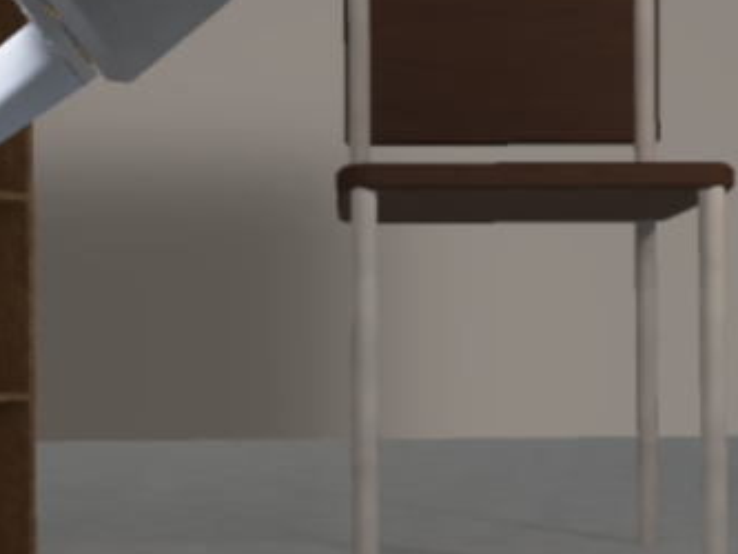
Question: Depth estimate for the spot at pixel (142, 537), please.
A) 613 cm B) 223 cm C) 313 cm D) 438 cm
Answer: B)

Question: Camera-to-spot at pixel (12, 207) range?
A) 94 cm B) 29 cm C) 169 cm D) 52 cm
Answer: C)

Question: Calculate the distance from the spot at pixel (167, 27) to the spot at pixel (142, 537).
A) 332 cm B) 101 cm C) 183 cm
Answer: C)

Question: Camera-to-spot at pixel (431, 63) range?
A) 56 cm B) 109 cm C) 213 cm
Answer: C)

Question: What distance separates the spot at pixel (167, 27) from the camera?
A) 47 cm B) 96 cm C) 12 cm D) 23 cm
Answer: A)

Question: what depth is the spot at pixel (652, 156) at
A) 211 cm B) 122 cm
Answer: A)

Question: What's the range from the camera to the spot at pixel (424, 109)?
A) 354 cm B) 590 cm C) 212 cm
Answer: C)

